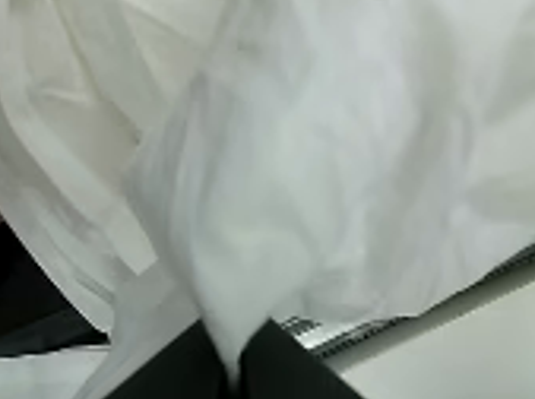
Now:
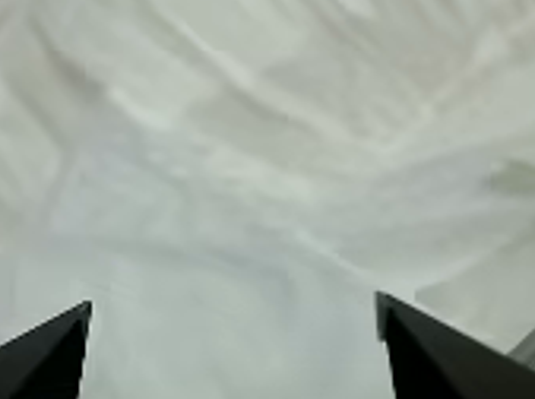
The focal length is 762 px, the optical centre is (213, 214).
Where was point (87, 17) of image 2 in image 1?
out of view
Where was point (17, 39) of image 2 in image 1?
out of view
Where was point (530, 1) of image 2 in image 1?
out of view
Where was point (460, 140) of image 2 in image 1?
out of view
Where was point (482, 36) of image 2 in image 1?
out of view
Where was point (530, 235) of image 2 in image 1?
out of view
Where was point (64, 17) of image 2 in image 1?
out of view
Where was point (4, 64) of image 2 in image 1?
out of view
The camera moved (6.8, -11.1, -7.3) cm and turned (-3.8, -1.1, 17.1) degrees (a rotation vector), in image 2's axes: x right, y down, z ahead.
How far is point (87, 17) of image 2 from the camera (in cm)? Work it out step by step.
In image 1: out of view, so can't triangulate
Depth by eye ≈ 32.6 cm
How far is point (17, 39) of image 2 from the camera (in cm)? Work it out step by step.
In image 1: out of view, so can't triangulate
Depth by eye ≈ 32.0 cm
